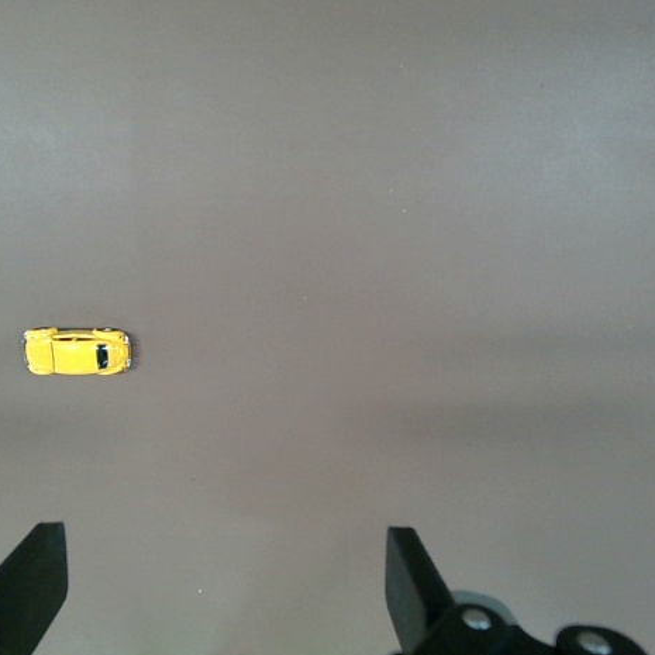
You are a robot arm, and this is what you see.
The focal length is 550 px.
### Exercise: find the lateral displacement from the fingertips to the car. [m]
0.171 meters left or so.

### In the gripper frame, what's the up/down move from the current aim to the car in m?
You need 0.006 meters up.

